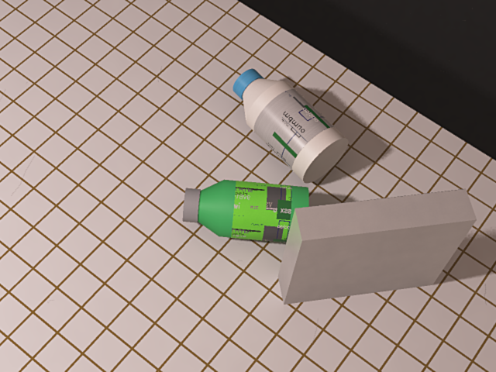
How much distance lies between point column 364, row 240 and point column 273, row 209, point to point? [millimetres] 105
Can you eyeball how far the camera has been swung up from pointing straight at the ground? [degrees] 31
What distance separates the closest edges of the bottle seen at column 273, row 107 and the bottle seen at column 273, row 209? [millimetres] 13
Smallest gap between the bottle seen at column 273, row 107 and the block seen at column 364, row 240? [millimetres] 81
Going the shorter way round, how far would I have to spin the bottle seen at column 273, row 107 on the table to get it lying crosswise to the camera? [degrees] 50
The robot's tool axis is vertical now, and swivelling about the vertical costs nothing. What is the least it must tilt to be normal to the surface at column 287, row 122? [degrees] 29
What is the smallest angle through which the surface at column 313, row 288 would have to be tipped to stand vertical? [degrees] 0
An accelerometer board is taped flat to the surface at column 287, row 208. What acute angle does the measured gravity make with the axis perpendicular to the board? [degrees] 19
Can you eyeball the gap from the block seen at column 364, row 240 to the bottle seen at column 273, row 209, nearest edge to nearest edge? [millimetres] 18
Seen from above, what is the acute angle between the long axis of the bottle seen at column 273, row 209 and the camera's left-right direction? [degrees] 4
